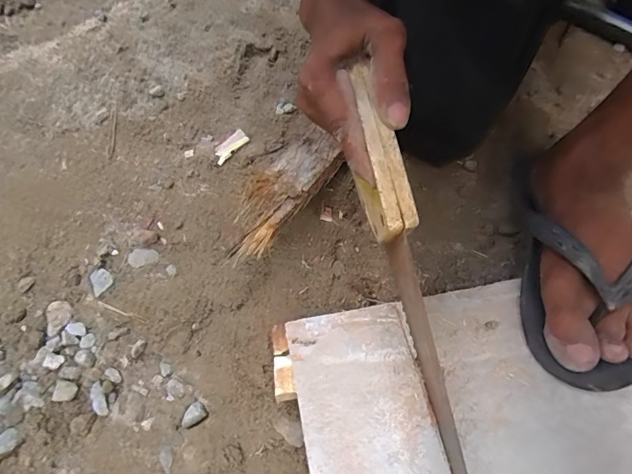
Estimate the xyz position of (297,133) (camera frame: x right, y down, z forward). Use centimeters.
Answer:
(-2.0, -11.0, 45.4)

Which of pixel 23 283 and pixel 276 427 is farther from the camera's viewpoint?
pixel 23 283

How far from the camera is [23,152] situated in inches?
17.40

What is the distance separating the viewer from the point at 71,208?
0.426m

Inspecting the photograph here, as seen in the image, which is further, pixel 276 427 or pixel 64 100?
pixel 64 100

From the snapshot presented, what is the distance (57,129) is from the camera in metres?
0.454

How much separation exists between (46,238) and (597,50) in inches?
26.78

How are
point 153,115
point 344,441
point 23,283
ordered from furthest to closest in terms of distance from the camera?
point 153,115
point 23,283
point 344,441

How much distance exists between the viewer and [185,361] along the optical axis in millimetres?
380

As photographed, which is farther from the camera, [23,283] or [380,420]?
[23,283]

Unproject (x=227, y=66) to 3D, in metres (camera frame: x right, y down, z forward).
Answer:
(-0.098, -0.190, 0.472)

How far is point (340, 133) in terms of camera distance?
0.272 m

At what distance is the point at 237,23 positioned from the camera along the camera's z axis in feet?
1.655

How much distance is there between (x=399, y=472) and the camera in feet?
0.938

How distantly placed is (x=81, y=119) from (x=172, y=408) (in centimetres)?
31.6

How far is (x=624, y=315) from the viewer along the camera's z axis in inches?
12.30

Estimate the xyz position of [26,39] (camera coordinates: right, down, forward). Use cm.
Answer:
(-34.7, -23.7, 51.0)

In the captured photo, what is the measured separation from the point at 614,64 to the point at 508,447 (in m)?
0.505

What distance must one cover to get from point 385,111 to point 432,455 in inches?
9.16

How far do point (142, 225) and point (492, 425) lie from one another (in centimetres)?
35.1

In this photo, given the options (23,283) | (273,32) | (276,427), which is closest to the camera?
(276,427)

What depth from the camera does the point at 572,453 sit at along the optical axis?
0.284 m

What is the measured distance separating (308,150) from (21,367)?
0.324 metres
